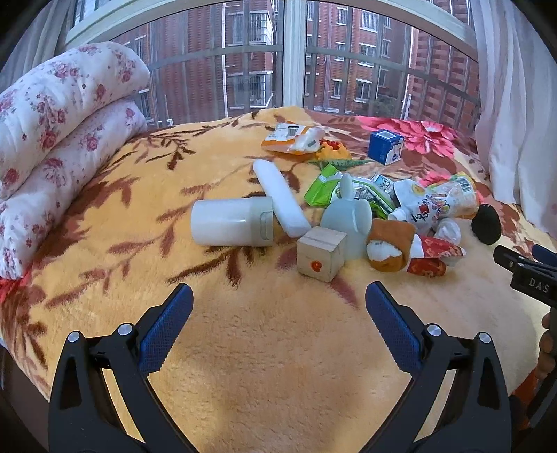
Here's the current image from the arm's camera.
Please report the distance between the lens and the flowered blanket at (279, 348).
roughly 12.7 cm
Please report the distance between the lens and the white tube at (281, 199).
roughly 23.5 cm
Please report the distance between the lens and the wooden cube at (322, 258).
roughly 17.3 cm
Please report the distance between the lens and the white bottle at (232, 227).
roughly 18.9 cm
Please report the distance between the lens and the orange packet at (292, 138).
roughly 30.7 cm
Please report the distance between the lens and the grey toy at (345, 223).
roughly 19.7 cm
